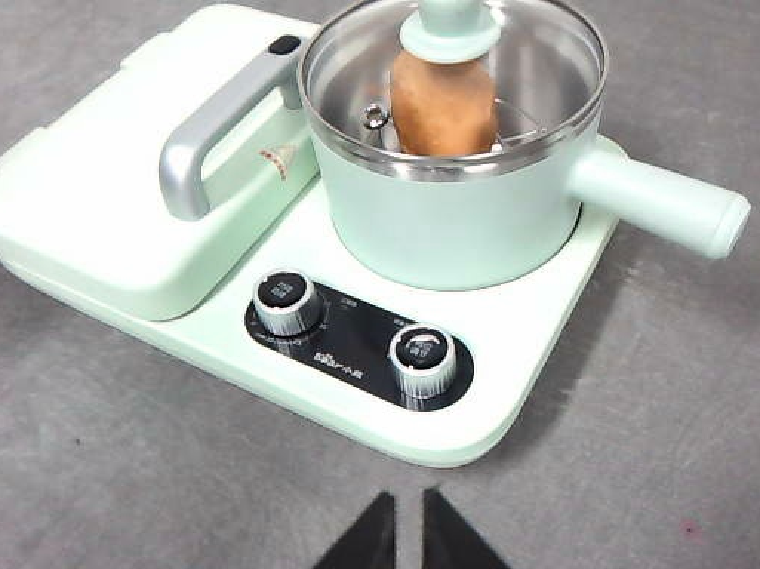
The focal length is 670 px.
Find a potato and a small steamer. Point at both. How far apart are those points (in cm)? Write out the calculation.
Potato: at (442, 105), depth ≈ 33.7 cm
Small steamer: at (455, 209), depth ≈ 32.4 cm
Offset across the image ≈ 5.5 cm
Depth offset = 33.7 - 32.4 = 1.3 cm
Distance = √(offset across the image² + depth offset²) = √(5.5² + 1.3²) = 5.7 cm
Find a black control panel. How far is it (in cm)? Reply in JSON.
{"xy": [363, 343], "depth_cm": 35.6}
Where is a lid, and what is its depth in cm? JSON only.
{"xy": [455, 68], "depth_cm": 33.2}
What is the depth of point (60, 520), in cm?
37.4
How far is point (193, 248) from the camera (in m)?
0.367
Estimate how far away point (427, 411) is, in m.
0.331
